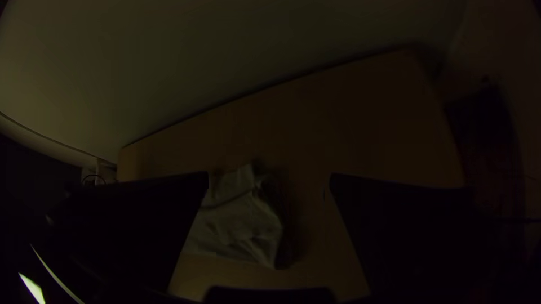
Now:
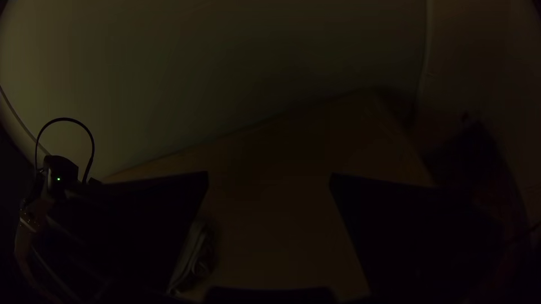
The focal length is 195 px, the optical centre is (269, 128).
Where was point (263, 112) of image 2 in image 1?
[291, 65]
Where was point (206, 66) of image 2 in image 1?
[223, 22]
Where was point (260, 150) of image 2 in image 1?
[292, 111]
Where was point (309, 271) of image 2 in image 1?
[346, 242]
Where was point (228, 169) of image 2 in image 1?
[259, 134]
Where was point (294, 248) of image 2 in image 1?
[333, 220]
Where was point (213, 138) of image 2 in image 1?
[235, 94]
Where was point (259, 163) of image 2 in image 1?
[293, 127]
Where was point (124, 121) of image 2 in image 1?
[132, 94]
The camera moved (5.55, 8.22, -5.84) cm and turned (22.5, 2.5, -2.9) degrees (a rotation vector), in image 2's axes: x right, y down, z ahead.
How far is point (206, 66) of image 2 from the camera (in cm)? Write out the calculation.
Same point in image 1: (223, 22)
Lens distortion: too large to triangulate
Depth by eye ≈ 43.3 cm
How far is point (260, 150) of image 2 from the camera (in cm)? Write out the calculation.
Same point in image 1: (292, 111)
Lens distortion: small
Without the rotation = (292, 111) rotated by (-22.5, -2.5, 2.9) degrees = (283, 190)
Parallax in y = 190 - 150 = 40 px
Pixels from centre = 190 - 128 = 62 px
Depth = (focal length · move down - pixels from centre · move ahead) / parallax = (195 · 8.22 - 62 · (-5.84)) / 40 = (1602.9 - (-362.08)) / 40 = 1964.98 / 40 = 49.1 cm
